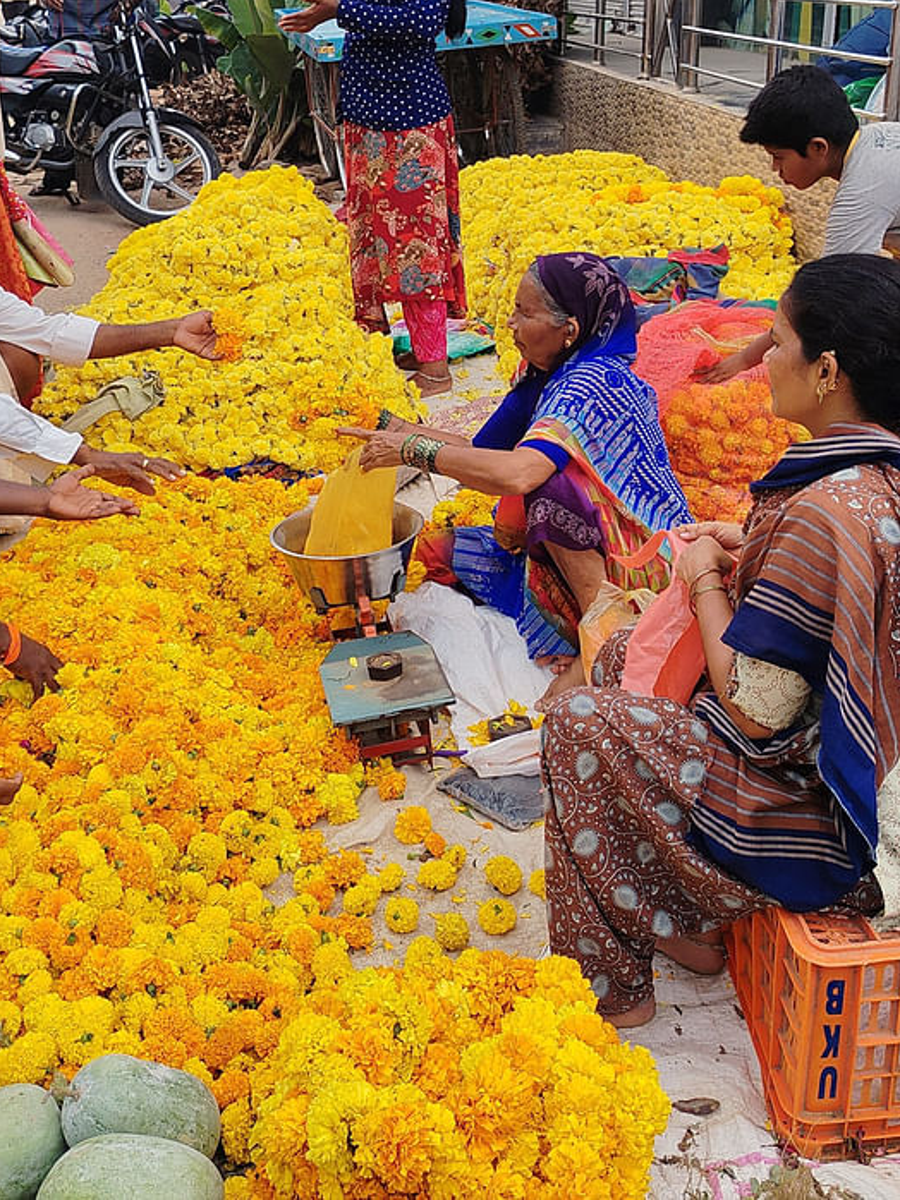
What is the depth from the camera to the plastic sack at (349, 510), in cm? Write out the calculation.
Opposite edges: (353, 450), (353, 555)
True size parallel to the image plane ≈ 31.5 cm
Size in pixels = 555 - 450 = 105 px
Focal length ≈ 1270 px
Distance = focal length * true size / size in pixels = 1270 * 31.5 / 105 = 381.0 cm
